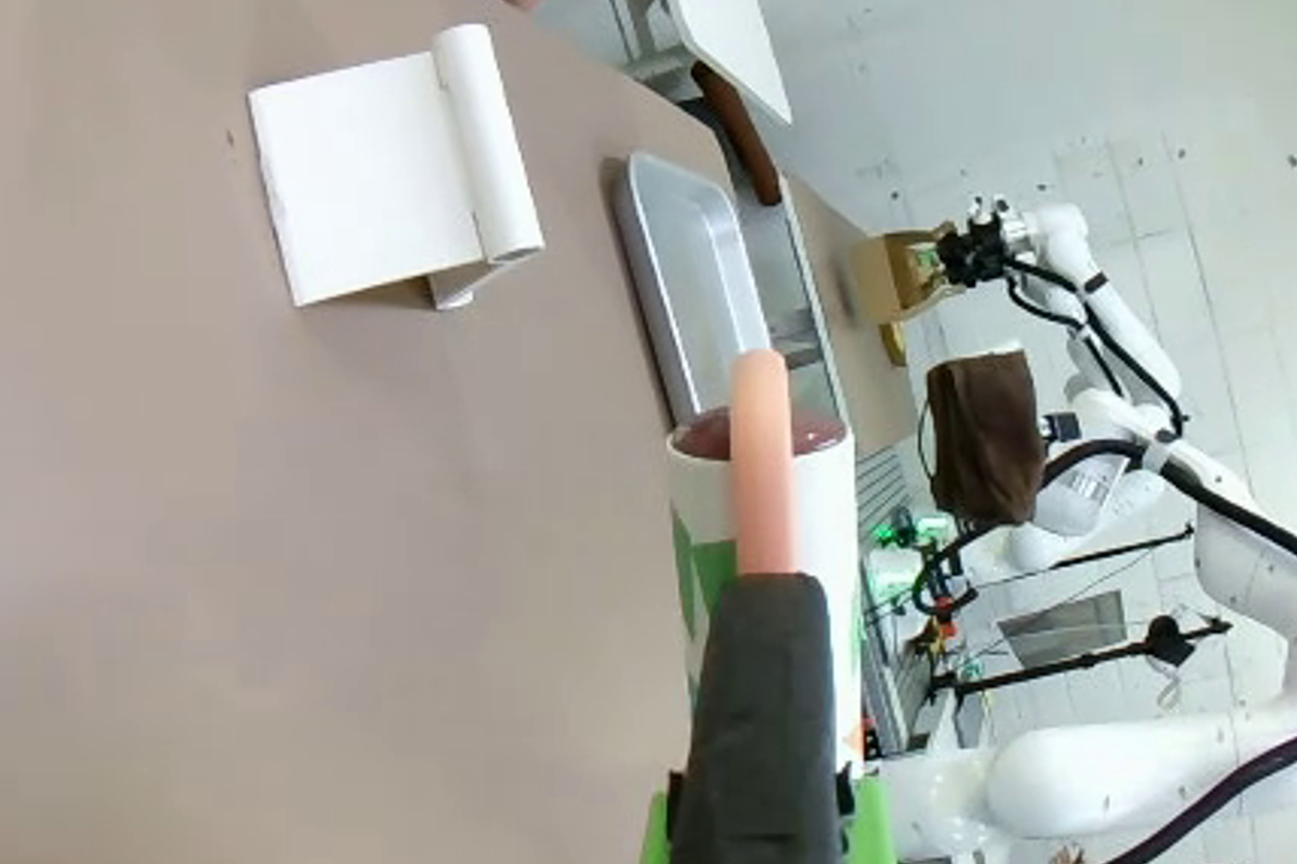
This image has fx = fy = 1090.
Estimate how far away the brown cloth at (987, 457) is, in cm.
102.6
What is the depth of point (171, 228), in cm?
36.4
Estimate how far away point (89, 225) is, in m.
0.323
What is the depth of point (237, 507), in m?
0.380
